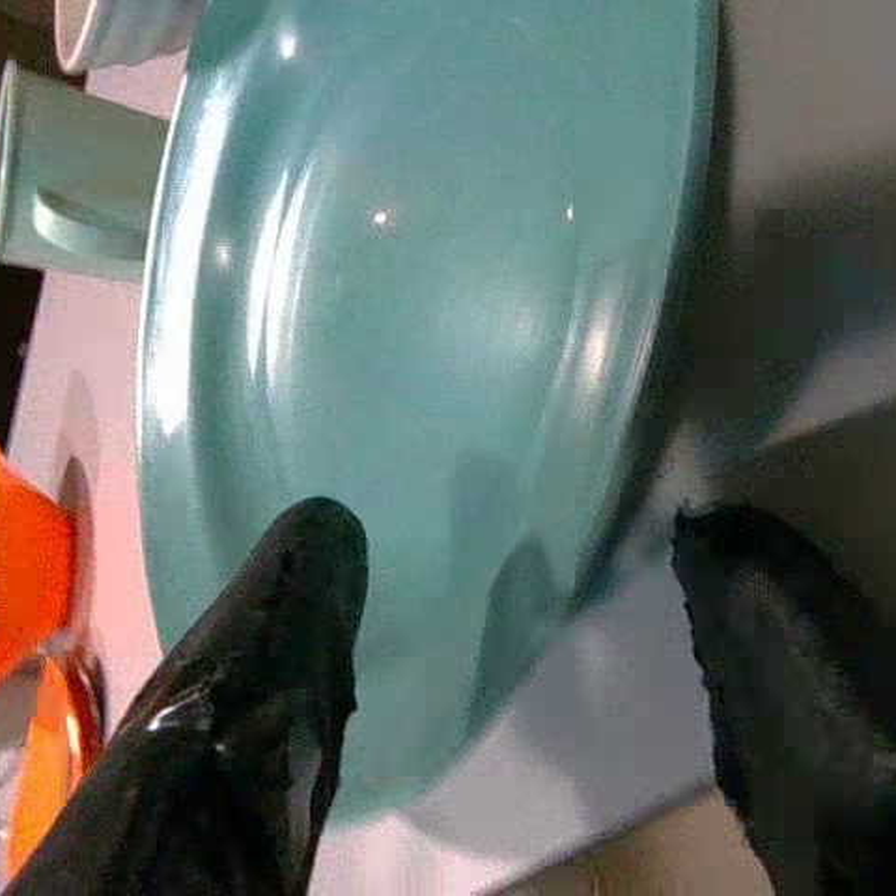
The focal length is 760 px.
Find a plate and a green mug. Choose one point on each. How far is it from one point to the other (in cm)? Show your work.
Plate: at (424, 210), depth ≈ 15.8 cm
Green mug: at (75, 157), depth ≈ 29.0 cm
Difference across the image ≈ 15.3 cm
Depth difference = 29.0 - 15.8 = 13.2 cm
Straight-line distance = √(difference across the image² + depth difference²) = √(15.3² + 13.2²) = 20.2 cm
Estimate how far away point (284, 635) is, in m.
0.071
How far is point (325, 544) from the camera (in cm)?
8.7
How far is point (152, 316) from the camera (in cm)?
23.4
